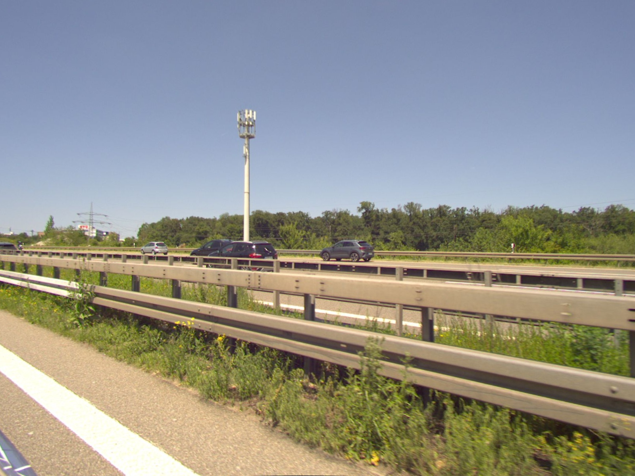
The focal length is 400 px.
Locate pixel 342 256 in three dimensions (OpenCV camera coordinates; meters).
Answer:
(1.80, 1.32, 28.67)

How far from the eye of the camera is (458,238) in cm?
3445

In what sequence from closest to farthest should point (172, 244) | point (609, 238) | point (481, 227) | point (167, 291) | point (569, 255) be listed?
point (167, 291)
point (569, 255)
point (609, 238)
point (481, 227)
point (172, 244)

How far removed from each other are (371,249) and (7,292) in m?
20.5

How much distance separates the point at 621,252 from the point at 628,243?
46.9 inches

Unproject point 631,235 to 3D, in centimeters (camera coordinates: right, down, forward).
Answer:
(1900, -17, 2462)

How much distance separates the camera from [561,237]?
91.5ft

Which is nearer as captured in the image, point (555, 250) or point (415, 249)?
point (555, 250)

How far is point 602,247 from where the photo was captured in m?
27.0

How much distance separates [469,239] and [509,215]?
12.0ft

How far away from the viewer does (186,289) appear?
9037 mm

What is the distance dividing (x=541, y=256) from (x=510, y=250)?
15.7 feet

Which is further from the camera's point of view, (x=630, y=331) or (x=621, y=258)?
(x=621, y=258)

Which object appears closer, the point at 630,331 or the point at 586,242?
the point at 630,331

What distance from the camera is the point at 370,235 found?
36.7 m

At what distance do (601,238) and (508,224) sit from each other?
6.35 metres

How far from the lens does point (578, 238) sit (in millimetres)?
26834

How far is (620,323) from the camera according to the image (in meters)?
2.39

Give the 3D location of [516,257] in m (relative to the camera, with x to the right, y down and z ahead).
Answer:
(12.11, 1.14, 24.60)

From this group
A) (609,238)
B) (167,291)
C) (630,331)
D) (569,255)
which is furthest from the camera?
(609,238)

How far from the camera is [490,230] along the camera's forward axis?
31.9 metres

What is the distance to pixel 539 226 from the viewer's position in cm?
2774

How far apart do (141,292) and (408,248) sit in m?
27.2
